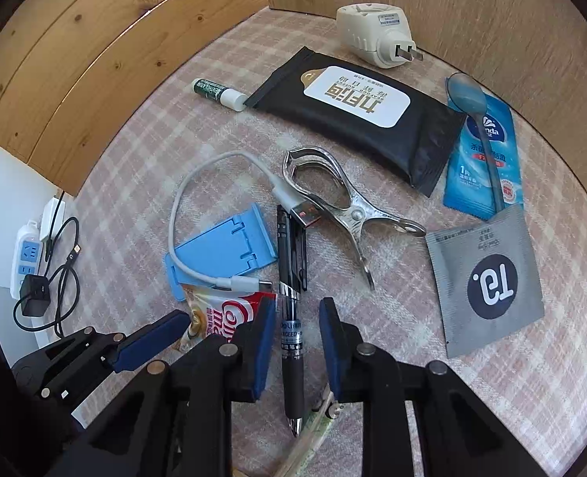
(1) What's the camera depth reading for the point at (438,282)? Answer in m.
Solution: 0.11 m
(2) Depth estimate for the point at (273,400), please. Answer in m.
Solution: 0.12 m
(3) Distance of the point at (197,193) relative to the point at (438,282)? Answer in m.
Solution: 0.16 m
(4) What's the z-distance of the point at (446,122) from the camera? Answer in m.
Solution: 0.12 m
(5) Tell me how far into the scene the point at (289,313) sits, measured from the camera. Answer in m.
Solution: 0.12 m
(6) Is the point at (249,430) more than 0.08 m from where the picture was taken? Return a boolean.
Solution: True
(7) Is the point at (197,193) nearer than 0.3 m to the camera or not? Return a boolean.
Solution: True
